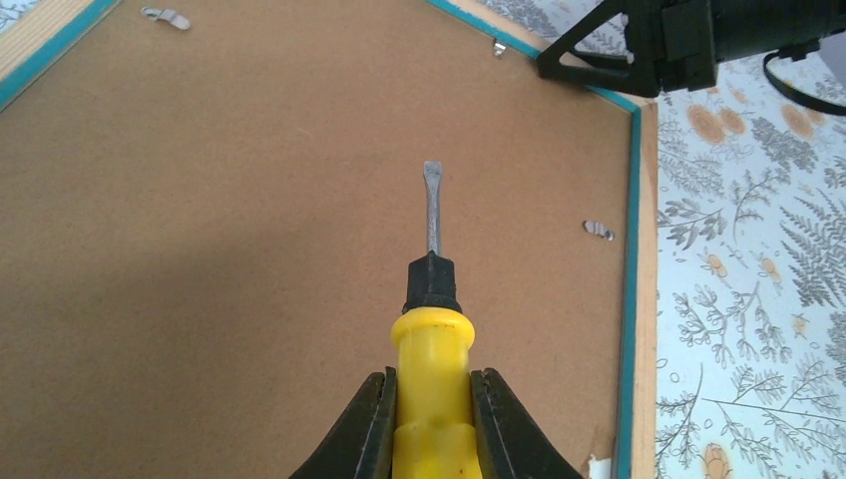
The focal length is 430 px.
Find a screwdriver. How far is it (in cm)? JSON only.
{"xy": [433, 334], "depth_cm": 9.2}
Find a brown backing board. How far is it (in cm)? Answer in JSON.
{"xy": [215, 150], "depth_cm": 20.9}
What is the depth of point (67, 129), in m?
0.189
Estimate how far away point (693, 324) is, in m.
0.272
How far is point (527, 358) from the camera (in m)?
0.219
